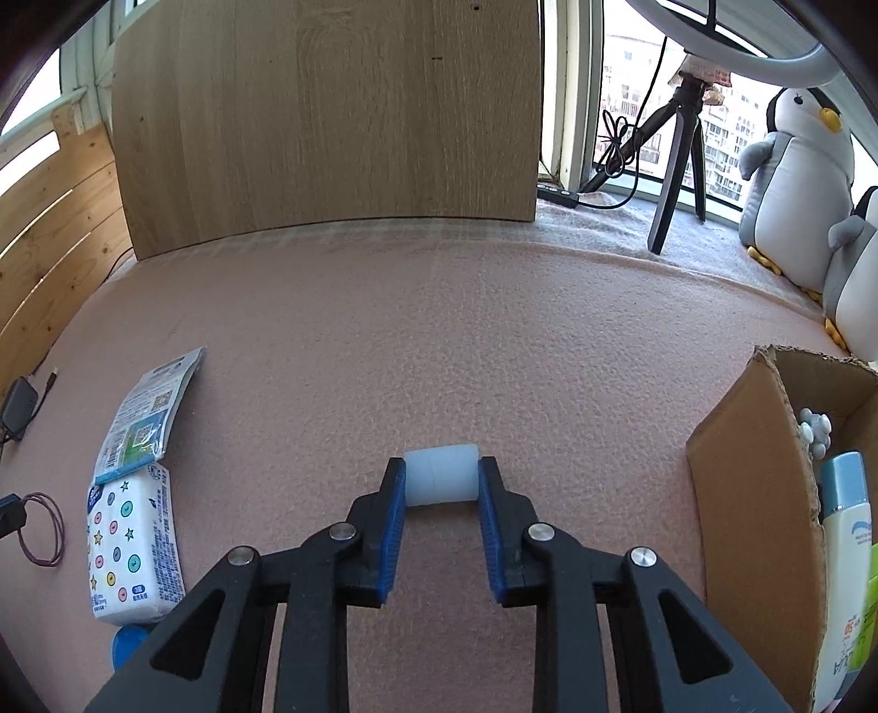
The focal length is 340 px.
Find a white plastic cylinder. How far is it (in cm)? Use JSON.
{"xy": [443, 474], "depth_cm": 11.9}
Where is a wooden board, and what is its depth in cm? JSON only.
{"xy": [269, 135], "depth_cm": 23.2}
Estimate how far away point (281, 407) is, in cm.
15.3
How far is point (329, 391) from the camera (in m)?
0.158
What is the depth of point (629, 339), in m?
0.171
